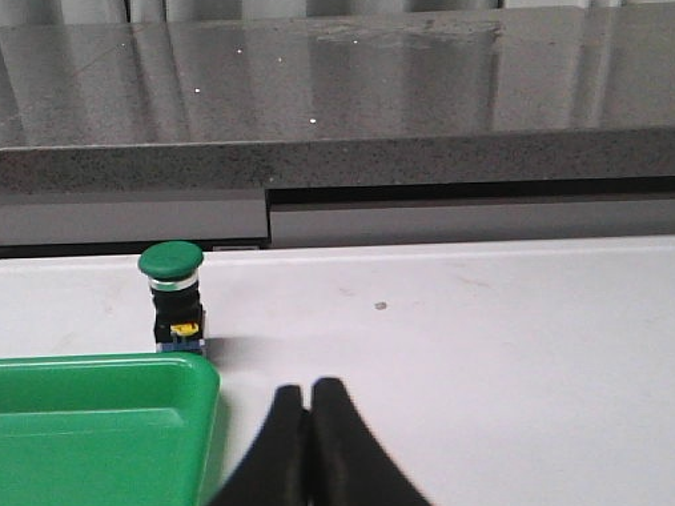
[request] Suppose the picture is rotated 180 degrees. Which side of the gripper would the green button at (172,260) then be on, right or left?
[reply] right
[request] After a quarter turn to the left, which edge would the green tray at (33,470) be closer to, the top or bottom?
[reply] bottom
